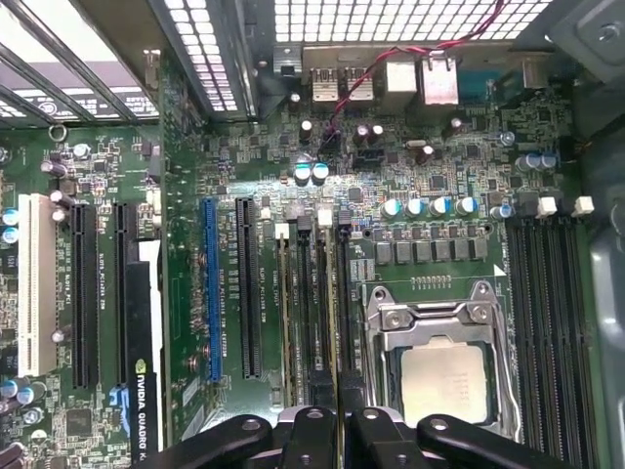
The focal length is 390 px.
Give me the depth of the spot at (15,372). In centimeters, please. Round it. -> 18
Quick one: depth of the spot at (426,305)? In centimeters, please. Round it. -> 20
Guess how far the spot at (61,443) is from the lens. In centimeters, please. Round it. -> 19
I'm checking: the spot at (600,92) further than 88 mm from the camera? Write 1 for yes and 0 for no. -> 1
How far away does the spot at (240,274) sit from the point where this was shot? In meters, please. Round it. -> 0.20
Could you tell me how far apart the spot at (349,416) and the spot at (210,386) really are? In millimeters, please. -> 84
